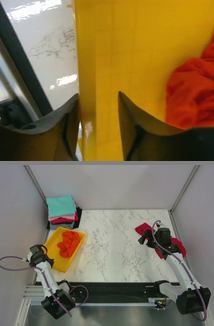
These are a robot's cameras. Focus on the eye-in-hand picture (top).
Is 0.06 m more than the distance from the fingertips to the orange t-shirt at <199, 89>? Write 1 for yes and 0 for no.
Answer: 0
